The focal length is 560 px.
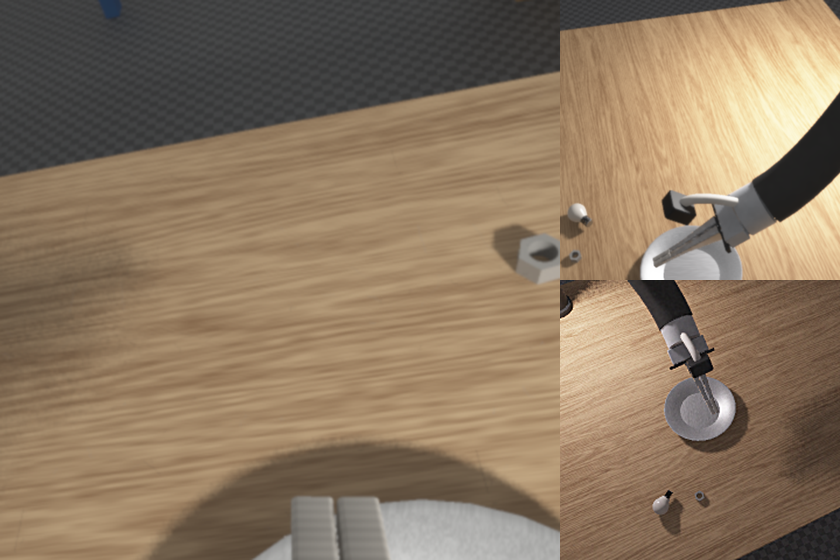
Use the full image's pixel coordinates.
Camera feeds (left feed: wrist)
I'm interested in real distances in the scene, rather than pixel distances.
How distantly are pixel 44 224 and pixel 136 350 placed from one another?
122mm

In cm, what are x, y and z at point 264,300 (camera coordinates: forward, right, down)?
(27.3, -0.7, 1.0)

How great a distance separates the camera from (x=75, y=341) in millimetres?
278

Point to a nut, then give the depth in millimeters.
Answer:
[544, 250], 256 millimeters

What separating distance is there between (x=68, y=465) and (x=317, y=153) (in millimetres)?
215

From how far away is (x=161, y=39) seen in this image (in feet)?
5.824

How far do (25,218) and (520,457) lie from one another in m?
0.301

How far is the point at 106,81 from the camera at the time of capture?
66.07 inches

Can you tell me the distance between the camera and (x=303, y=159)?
13.22 inches

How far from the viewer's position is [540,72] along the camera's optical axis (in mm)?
1338

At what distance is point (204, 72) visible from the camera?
63.41 inches

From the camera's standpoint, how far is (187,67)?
1647 millimetres

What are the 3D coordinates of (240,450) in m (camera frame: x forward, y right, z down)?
(0.225, -0.016, 0.070)

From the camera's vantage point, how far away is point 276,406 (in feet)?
0.772
